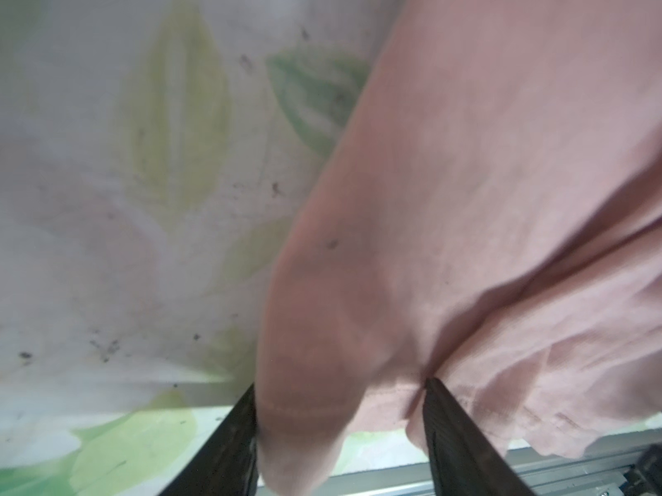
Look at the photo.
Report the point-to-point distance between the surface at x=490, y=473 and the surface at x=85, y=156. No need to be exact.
~101 millimetres.
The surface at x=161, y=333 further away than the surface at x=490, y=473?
Yes.
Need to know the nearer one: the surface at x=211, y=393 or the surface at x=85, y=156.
The surface at x=85, y=156.
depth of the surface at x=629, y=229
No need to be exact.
~62 millimetres.
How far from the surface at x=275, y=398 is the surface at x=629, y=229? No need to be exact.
~100 millimetres.
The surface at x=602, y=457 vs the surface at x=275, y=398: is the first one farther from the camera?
Yes.
